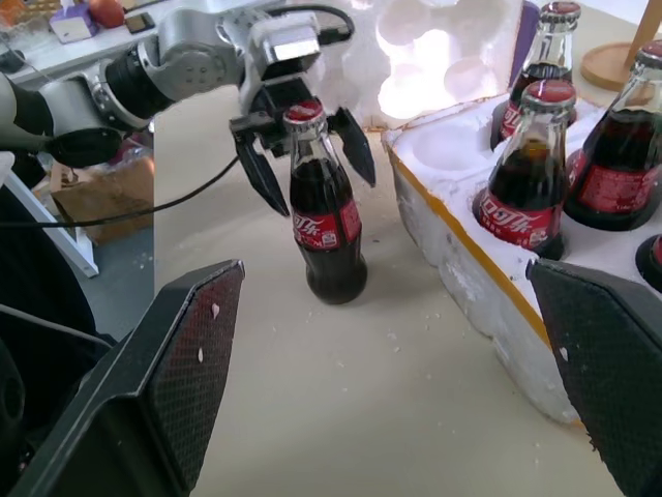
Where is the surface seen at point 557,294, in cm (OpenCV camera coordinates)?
(5.0, 1.0, 8.9)

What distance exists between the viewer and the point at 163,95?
37.1 cm

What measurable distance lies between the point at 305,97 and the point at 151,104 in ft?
0.530

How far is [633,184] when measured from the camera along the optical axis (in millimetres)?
272

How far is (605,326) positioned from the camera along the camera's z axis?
71 mm

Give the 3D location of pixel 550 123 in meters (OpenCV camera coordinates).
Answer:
(0.125, -0.069, 0.226)

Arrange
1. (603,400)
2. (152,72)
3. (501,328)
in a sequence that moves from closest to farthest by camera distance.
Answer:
(603,400), (501,328), (152,72)

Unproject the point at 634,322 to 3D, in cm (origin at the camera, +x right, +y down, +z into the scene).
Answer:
(5.0, 1.2, 6.5)

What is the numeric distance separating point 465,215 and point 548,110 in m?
0.088

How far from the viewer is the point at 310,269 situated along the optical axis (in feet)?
1.154

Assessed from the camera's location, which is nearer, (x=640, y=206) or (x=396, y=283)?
(x=640, y=206)

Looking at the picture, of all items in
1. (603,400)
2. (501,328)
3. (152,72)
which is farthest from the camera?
(152,72)

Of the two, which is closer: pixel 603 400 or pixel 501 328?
pixel 603 400

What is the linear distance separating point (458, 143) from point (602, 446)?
1.089 ft

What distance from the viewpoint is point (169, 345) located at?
6.2 cm

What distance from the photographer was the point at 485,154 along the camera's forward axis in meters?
0.366

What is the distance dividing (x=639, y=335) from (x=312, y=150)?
0.232 meters

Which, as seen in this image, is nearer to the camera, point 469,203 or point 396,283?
point 469,203

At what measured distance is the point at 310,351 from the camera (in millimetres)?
350

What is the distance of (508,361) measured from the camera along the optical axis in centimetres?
28.5

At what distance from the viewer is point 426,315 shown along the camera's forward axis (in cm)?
35.4

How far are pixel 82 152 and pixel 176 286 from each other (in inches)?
15.62

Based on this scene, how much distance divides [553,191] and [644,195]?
85mm
